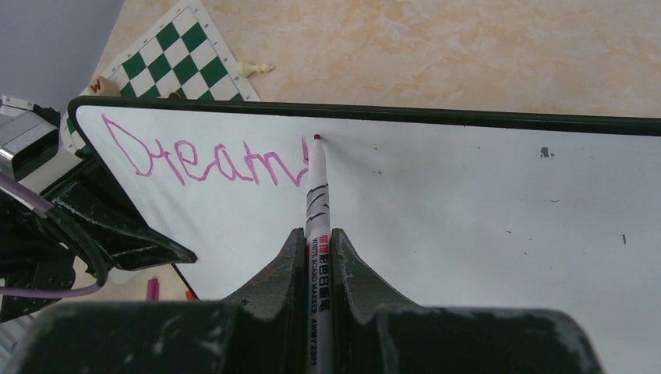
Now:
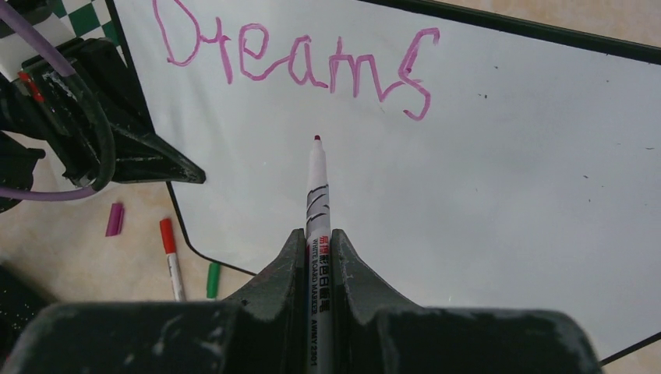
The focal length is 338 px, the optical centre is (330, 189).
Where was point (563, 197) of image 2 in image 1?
[497, 251]
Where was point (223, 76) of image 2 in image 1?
[177, 180]
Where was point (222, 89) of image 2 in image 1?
[180, 190]
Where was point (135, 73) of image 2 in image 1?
[119, 184]
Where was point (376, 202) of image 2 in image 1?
hidden
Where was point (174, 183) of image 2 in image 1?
[176, 264]
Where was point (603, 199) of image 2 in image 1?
[538, 250]
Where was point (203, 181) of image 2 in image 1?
[194, 260]
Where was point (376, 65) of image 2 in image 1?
[280, 159]
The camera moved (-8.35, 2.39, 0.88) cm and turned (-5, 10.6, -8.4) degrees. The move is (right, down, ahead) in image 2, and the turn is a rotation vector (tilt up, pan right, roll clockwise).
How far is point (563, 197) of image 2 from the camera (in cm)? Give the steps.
Match in image 1: (497, 251)
Lens distortion: small
With the camera's turn undone = (497, 251) rotated by (5, -10.6, 8.4) degrees = (416, 235)
Shift in x = 416 - 563 = -147 px
Pixels from centre = 416 - 330 = 86 px
Depth = (focal length · move right - pixels from centre · move ahead) / shift = (338 · (-8.35) - 86 · 0.88) / (-147) = (-2822.3 - 75.68) / (-147) = -2897.98 / (-147) = 19.7 cm
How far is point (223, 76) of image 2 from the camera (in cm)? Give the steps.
Match in image 1: (177, 180)
Lens distortion: small
With the camera's turn undone = (177, 180) rotated by (5, -10.6, 8.4) degrees = (98, 118)
Shift in x = 98 - 223 = -125 px
Pixels from centre = 98 - 330 = -232 px
Depth = (focal length · move right - pixels from centre · move ahead) / shift = (338 · (-8.35) - (-232) · 0.88) / (-125) = (-2822.3 - (-204.16)) / (-125) = -2618.14 / (-125) = 20.9 cm
